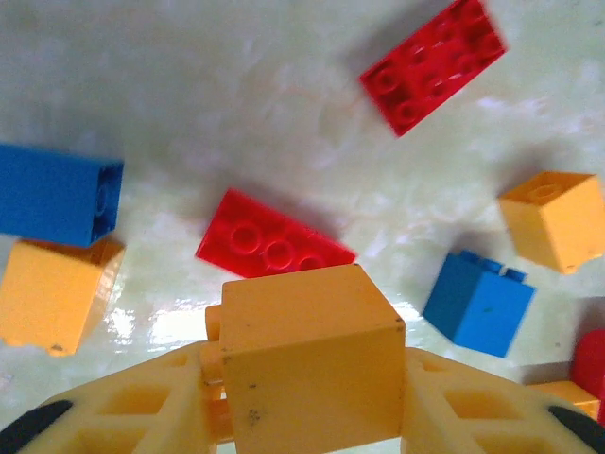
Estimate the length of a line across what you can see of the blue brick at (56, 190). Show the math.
True size: about 3.3 cm
Edges: (49, 241), (62, 154)
Apparent size = sqrt((62 - 49)^2 + (241 - 154)^2) = 88 px
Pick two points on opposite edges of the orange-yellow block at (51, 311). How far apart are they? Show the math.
True size: about 4.1 cm
Edges: (43, 348), (67, 246)
Apparent size = sqrt((67 - 43)^2 + (348 - 246)^2) = 105 px
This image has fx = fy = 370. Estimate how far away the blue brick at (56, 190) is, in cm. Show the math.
Depth = focal length * true size / apparent size = 370 * 3.3 / 88 = 13.9 cm
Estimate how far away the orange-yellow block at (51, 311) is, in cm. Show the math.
Depth = focal length * true size / apparent size = 370 * 4.1 / 105 = 14.4 cm
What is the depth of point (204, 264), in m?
0.179
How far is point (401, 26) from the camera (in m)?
0.173
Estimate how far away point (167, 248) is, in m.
0.174
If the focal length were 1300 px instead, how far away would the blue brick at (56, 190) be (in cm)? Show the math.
Depth = focal length * true size / apparent size = 1300 * 3.3 / 88 = 48.8 cm
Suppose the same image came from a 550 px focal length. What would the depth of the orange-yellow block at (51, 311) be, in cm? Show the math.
Depth = focal length * true size / apparent size = 550 * 4.1 / 105 = 21.5 cm
